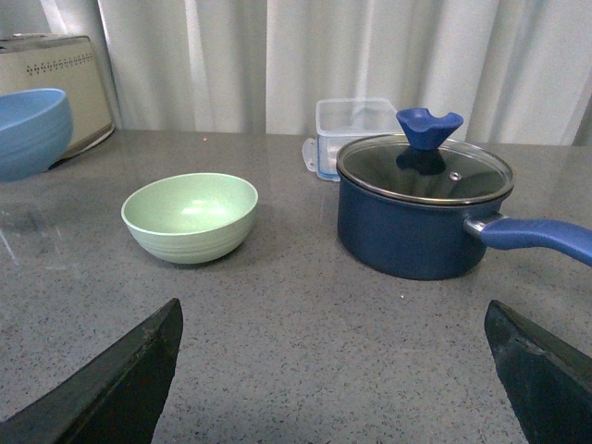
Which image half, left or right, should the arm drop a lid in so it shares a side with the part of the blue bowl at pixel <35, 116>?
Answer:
left
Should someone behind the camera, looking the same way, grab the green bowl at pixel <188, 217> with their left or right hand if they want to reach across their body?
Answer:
right
